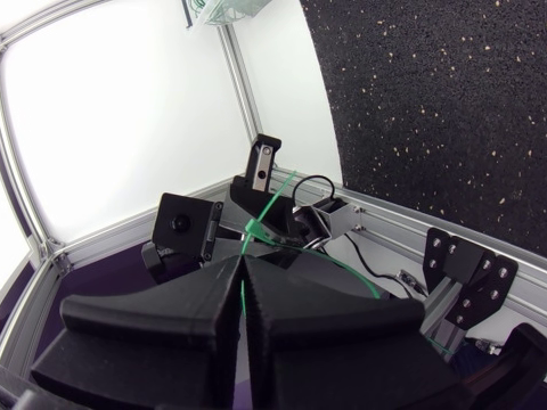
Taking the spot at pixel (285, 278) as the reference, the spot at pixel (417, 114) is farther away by 229 mm.
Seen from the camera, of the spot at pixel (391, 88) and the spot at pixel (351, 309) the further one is the spot at pixel (391, 88).
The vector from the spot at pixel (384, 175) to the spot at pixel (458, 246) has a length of 182 mm.
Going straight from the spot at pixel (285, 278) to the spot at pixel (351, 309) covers 33 mm.
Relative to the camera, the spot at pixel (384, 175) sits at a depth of 416 mm.
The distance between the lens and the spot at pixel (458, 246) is 279 mm.
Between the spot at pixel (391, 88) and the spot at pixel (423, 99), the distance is 56 mm.
